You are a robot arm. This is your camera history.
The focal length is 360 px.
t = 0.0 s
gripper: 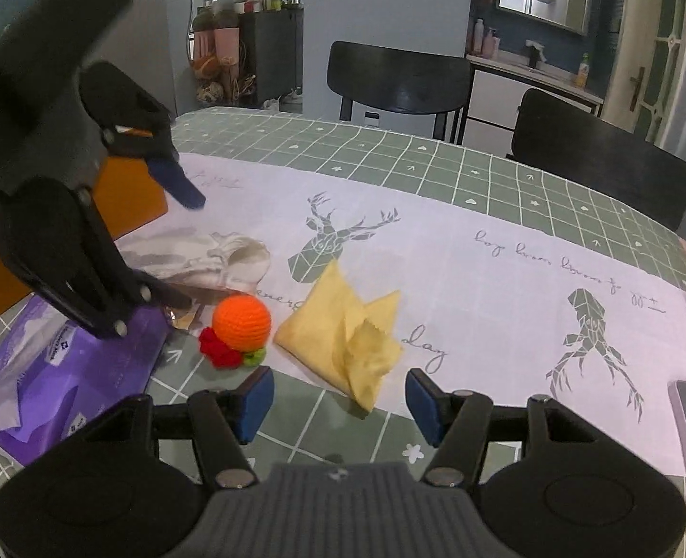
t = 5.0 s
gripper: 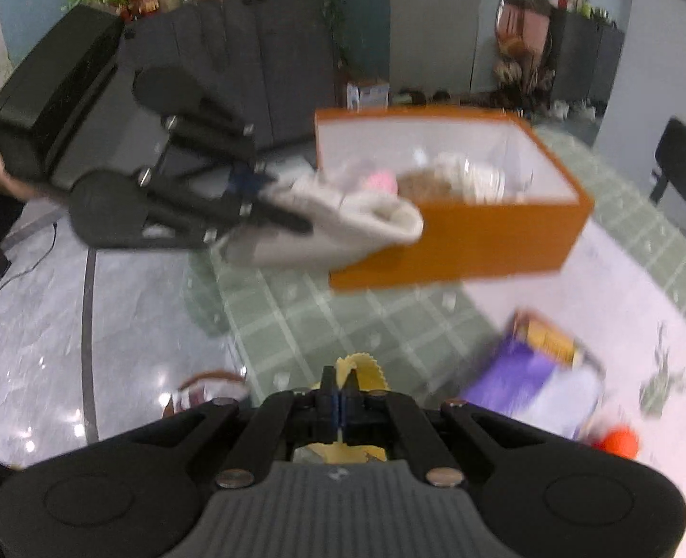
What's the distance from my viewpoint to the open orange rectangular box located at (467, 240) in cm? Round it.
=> 34
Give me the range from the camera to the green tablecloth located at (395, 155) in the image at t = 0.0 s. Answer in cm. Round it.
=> 53
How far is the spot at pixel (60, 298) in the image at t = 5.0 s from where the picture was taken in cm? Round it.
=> 138
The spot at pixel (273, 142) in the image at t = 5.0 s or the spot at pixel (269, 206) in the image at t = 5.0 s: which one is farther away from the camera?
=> spot at pixel (273, 142) in the image at t = 5.0 s
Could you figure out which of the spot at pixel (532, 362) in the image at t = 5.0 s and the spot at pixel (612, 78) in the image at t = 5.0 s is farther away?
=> spot at pixel (612, 78) in the image at t = 5.0 s
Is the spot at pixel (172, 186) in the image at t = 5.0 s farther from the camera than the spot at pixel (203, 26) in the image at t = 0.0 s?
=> No
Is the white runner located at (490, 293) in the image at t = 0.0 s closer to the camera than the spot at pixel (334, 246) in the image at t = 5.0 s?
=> No
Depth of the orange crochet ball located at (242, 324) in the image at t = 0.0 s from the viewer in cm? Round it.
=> 23
